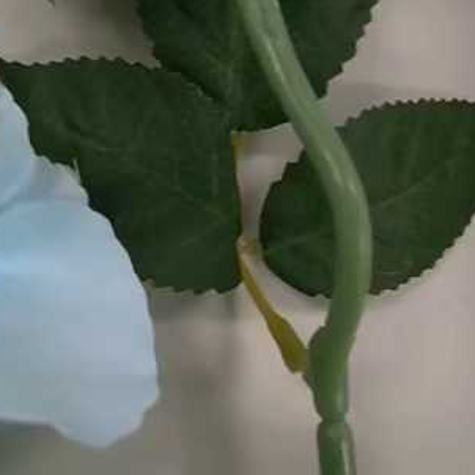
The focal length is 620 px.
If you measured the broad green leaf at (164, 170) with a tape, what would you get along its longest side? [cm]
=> 4.4 cm or so.
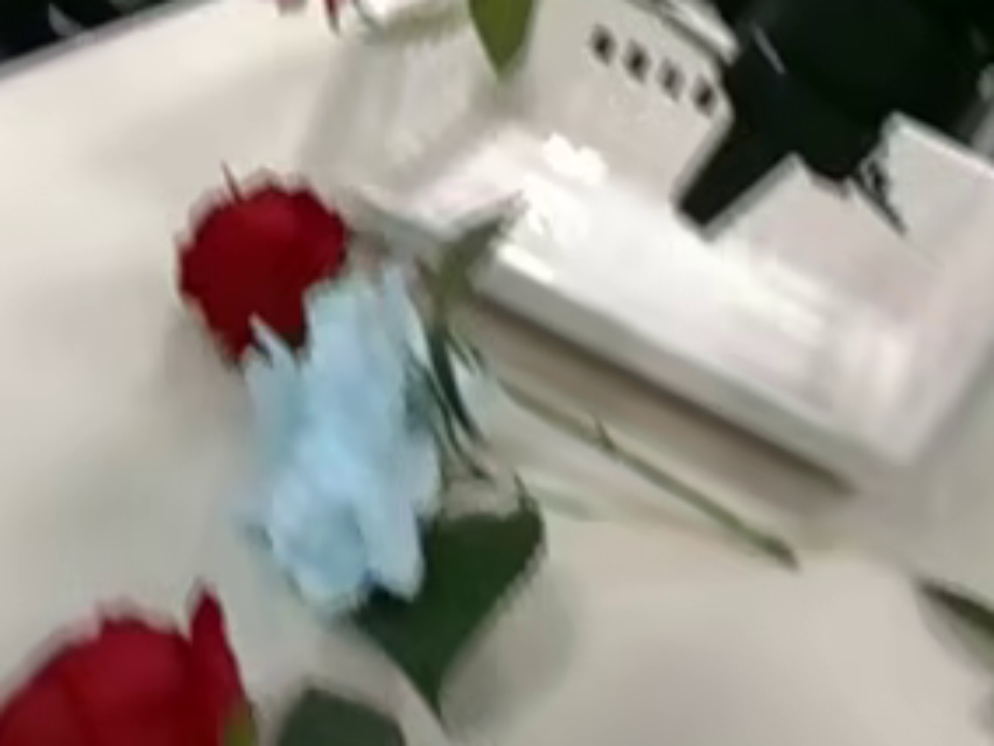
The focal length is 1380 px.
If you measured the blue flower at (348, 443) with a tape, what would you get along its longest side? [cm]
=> 12.0 cm or so.
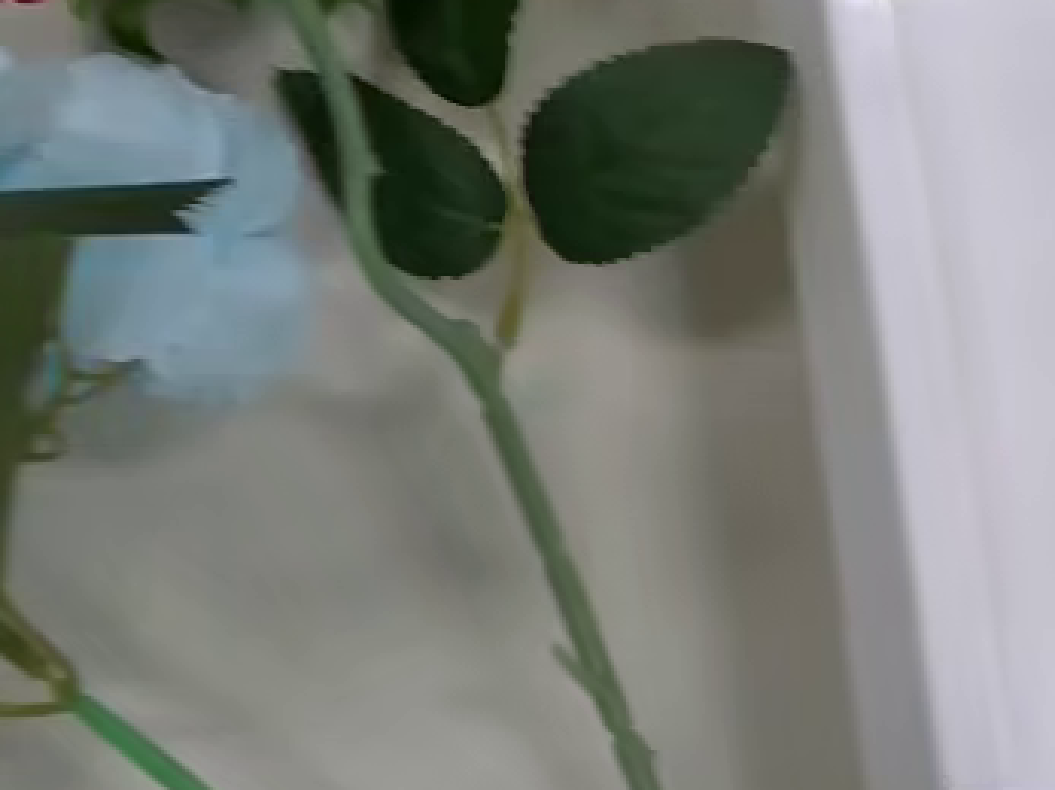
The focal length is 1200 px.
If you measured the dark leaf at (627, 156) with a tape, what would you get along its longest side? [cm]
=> 4.7 cm or so.
